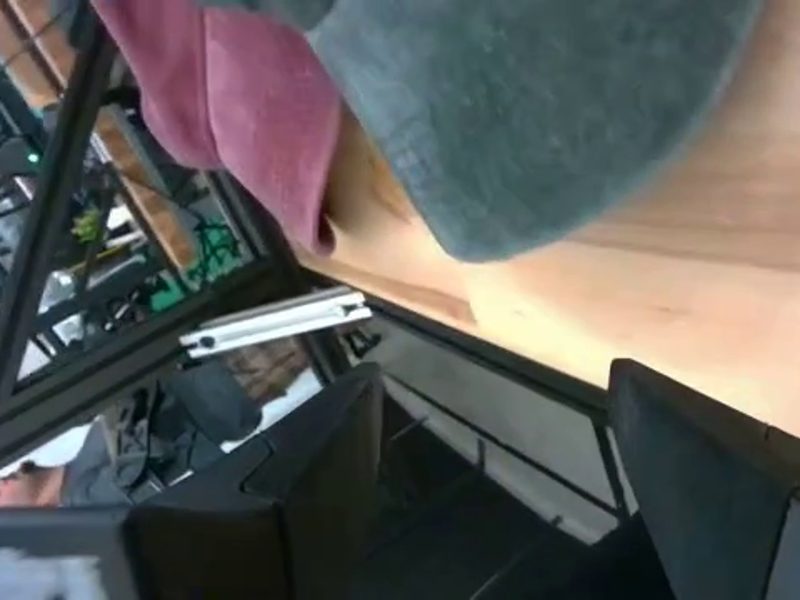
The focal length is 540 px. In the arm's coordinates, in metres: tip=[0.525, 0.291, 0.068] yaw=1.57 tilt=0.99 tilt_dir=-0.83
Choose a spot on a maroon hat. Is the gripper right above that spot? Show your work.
Maroon hat: pixel (240, 94)
Where the gripper would land: (685, 234)
Gap right in the picture: about -0.183 m
Gap up in the picture: about -0.038 m (measured in the arm's xy plane; from this camera angle, the point appears above the landing spot)
Picture right, in the arm's axes = (cos(yaw), sin(yaw)) = (cos(1.57), sin(1.57)) = (0.001, 1.000)
Picture up, in the arm's axes = (-sin(yaw), cos(yaw)) = (-1.000, 0.001)
Move = gap right * picture right + gap up * picture up = -0.183 * (0.001, 1.000) + (-0.038) * (-1.000, 0.001) = (0.038, -0.183) m
New position = tip + move = (0.525, 0.291) + (0.038, -0.183) = (0.563, 0.108) m
Length of the move = sqrt(0.038^2 + (-0.183)^2) = 0.187 m
Lined up (within 0.02 m)? 0.187 >= 0.02, so no
